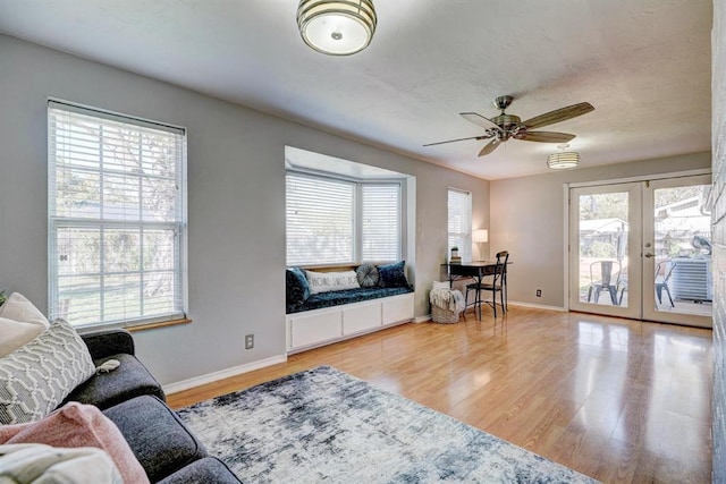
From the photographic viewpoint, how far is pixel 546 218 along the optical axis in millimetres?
5793

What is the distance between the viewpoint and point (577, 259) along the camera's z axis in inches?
217

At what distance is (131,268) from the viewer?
2506mm

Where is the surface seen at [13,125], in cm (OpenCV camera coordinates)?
(-210, -70, 202)

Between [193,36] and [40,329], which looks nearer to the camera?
[40,329]

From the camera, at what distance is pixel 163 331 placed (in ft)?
8.44

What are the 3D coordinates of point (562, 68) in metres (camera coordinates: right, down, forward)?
(1.39, -1.21, 2.35)

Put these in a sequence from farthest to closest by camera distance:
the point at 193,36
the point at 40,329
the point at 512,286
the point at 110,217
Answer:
the point at 512,286 → the point at 110,217 → the point at 193,36 → the point at 40,329

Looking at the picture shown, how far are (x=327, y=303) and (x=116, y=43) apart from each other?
9.13ft

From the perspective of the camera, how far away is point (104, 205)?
7.83 ft

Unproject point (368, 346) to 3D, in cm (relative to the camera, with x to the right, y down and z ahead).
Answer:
(6, 118, 382)

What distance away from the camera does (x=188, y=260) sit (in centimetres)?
270

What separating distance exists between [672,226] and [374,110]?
4549 millimetres

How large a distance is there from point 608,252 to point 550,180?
1.45 m

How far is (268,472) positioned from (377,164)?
343 cm

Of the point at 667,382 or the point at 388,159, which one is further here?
the point at 388,159

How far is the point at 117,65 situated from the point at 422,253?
3.95m

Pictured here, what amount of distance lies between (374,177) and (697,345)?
4.29m

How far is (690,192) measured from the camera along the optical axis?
4531 mm

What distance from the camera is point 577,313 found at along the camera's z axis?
5.44m

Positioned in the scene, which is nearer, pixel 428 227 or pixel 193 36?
pixel 193 36

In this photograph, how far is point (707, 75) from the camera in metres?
2.41

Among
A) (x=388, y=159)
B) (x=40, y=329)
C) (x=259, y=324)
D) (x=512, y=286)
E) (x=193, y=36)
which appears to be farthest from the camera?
(x=512, y=286)
